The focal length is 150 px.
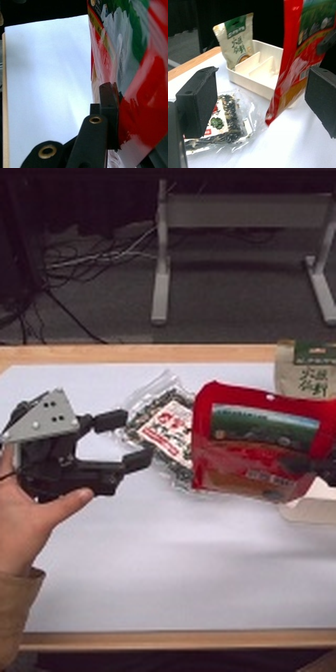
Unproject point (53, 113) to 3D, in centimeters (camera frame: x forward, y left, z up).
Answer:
(31.9, 6.2, -6.1)

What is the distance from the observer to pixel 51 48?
0.457m

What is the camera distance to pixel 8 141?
0.947 ft

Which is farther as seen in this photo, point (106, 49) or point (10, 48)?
point (10, 48)

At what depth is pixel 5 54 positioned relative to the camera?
447 mm

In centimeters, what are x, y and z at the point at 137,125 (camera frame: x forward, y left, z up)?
(6.2, -2.3, -1.8)

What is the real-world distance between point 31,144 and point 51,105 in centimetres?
8.5

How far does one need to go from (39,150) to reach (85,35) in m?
0.467

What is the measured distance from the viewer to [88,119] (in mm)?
72

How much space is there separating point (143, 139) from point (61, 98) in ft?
0.957

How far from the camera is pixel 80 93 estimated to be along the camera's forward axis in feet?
1.141

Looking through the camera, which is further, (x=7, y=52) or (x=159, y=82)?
(x=7, y=52)

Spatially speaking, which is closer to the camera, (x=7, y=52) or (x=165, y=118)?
(x=165, y=118)

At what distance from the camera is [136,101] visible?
2.41 inches

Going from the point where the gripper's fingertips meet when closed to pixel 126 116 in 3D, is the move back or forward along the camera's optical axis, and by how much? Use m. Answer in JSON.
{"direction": "back", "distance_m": 0.041}

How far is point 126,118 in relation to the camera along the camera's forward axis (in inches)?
2.74

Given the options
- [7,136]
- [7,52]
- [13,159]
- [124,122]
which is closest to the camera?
[124,122]

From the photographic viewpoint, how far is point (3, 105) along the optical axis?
1.125ft

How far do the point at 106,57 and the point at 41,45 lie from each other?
399 millimetres

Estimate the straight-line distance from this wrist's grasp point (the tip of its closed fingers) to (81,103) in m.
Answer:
0.222

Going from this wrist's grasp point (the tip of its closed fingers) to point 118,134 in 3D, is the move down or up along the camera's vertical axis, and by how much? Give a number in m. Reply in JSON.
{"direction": "down", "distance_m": 0.019}

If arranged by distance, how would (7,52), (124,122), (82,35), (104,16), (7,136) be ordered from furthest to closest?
(82,35)
(7,52)
(7,136)
(104,16)
(124,122)

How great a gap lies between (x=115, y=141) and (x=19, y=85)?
0.334 m

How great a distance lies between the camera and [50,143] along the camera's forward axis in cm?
6.3

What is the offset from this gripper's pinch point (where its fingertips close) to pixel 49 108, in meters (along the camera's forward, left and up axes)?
(0.217, 0.092, -0.042)

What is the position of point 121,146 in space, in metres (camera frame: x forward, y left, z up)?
(0.078, -0.020, -0.033)

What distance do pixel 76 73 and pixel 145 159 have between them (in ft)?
1.100
